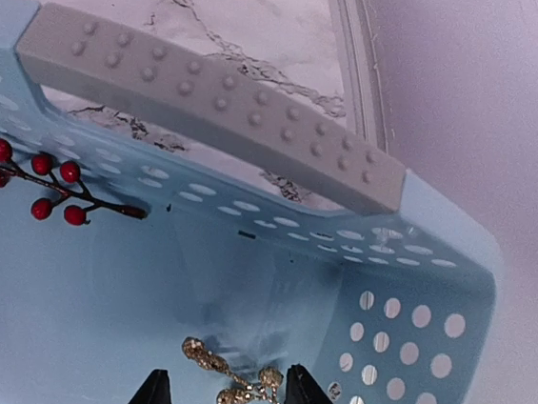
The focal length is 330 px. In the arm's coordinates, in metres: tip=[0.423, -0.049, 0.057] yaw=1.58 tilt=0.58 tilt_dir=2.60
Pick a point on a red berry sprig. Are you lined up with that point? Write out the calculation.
Red berry sprig: pixel (1, 172)
Where the gripper would land: (203, 352)
Offset right in the picture ~ -0.077 m
Offset up in the picture ~ 0.070 m
Picture right, in the arm's axes = (cos(yaw), sin(yaw)) = (cos(1.58), sin(1.58)) = (-0.009, 1.000)
Picture up, in the arm's axes = (-sin(yaw), cos(yaw)) = (-1.000, -0.009)
Move = offset right * picture right + offset up * picture up = -0.077 * (-0.009, 1.000) + 0.070 * (-1.000, -0.009) = (-0.069, -0.078) m
New position = tip + move = (0.423, -0.049) + (-0.069, -0.078) = (0.354, -0.127) m
Length of the move = sqrt((-0.069)**2 + (-0.078)**2) = 0.104 m
Lined up (within 0.02 m)? 0.104 >= 0.02, so no
